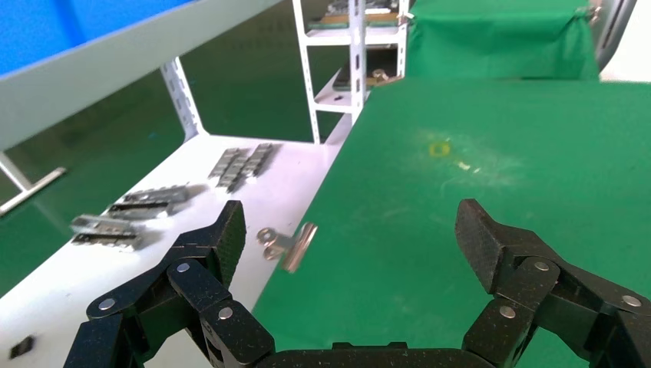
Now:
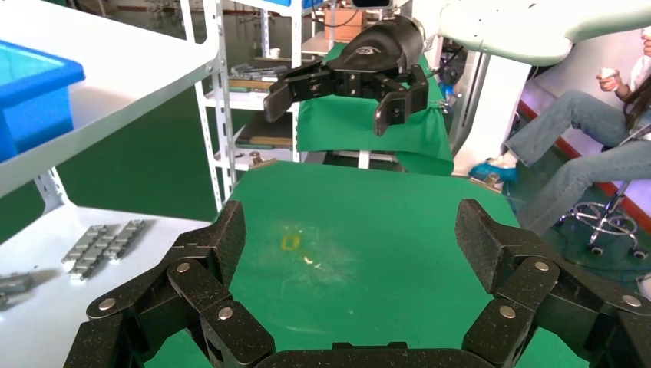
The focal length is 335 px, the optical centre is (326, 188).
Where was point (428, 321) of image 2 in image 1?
[638, 227]
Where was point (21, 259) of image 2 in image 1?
[176, 176]
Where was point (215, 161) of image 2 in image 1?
[315, 104]
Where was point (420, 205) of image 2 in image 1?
[589, 111]
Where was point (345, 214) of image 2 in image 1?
[496, 122]
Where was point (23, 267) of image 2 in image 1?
[179, 181]
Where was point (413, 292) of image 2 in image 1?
[606, 197]
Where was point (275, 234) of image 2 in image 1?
[420, 143]
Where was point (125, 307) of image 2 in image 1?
on the gripper
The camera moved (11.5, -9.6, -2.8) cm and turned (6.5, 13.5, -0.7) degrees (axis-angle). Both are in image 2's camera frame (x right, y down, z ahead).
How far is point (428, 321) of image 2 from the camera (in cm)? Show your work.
Same point in image 1: (638, 227)
Lens distortion: small
With the camera's turn undone = (638, 227) rotated by (-6.5, -13.5, 0.7) degrees = (519, 260)
Parallax in x = 519 - 428 = 91 px
Pixels from centre = 519 - 326 = 193 px
Depth = (focal length * move right - pixels from centre * move ahead) / parallax = (335 * 11.5 - 193 * (-2.8)) / 91 = (3852.5 - (-540.4)) / 91 = 4392.9 / 91 = 48.3 cm
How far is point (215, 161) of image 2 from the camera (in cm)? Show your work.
Same point in image 1: (315, 104)
Lens distortion: small
With the camera's turn undone = (315, 104) rotated by (-6.5, -13.5, 0.7) degrees = (236, 141)
Parallax in x = 236 - 215 = 21 px
Pixels from centre = 236 - 326 = -90 px
Depth = (focal length * move right - pixels from centre * move ahead) / parallax = (335 * 11.5 - (-90) * (-2.8)) / 21 = (3852.5 - 252) / 21 = 3600.5 / 21 = 171.5 cm
